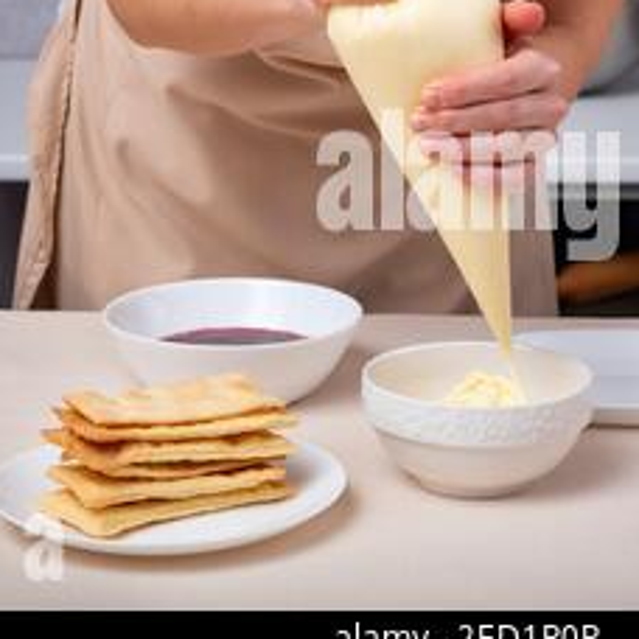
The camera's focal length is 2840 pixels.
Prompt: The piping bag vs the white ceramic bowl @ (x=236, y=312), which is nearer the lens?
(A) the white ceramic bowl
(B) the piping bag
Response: B

